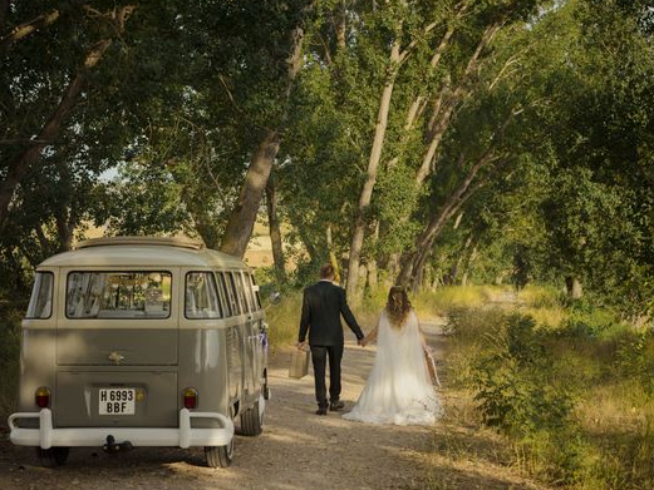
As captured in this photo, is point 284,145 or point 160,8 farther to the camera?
point 284,145

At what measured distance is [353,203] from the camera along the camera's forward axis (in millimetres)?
41137

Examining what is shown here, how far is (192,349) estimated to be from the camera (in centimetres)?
975

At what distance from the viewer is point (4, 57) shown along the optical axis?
628 inches

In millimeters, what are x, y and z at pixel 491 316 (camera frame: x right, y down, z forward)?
(4338, 1888, 29138)

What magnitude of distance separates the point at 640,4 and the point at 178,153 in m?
10.4

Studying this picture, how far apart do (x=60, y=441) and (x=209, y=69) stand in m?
8.03

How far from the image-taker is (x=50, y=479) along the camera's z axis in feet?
32.4

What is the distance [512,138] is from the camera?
4247 centimetres

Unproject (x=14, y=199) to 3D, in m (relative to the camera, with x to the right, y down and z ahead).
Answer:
(-5.72, -0.83, 20.20)

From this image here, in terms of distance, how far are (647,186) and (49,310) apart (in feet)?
40.5

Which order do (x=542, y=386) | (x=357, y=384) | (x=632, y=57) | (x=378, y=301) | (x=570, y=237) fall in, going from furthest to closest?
(x=378, y=301), (x=570, y=237), (x=632, y=57), (x=357, y=384), (x=542, y=386)

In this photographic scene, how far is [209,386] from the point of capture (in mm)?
9722

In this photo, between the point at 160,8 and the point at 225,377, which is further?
the point at 160,8

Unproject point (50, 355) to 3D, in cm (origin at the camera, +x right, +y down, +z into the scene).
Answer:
(-244, 98, 973)

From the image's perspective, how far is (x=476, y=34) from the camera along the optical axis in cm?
3739

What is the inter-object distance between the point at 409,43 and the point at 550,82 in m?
6.94

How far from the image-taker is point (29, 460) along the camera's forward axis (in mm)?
10788

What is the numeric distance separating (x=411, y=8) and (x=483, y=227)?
28701mm

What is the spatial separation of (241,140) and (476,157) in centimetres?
2557

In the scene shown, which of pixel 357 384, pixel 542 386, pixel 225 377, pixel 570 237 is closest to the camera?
pixel 225 377

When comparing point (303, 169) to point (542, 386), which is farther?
point (303, 169)

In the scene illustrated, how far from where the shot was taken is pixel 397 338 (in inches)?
568
